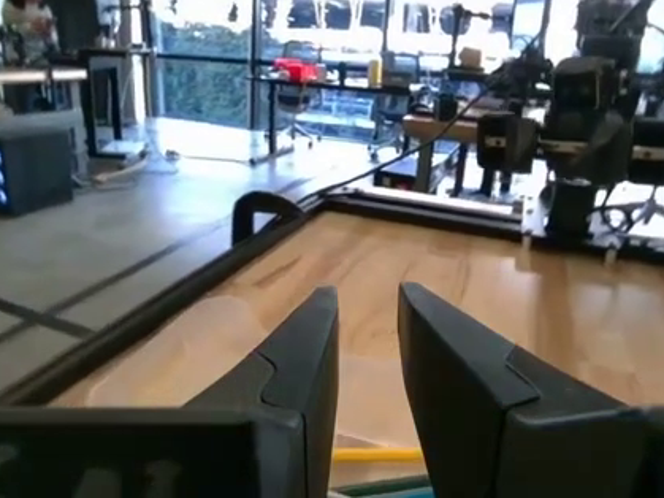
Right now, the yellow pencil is 258 millimetres from the gripper tips.
